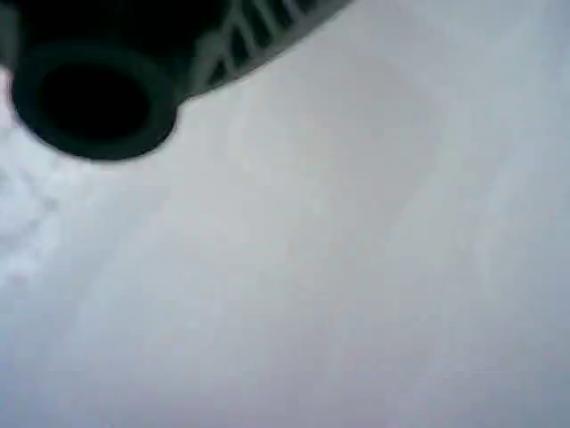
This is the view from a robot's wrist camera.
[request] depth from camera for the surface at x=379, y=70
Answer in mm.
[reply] 201 mm
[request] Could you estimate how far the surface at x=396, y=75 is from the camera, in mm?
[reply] 202 mm
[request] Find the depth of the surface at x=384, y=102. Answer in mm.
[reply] 206 mm
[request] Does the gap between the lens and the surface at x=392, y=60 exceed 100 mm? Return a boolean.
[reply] true
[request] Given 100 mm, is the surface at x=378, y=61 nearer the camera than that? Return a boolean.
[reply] false
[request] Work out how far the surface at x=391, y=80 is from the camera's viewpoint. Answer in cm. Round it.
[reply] 20 cm
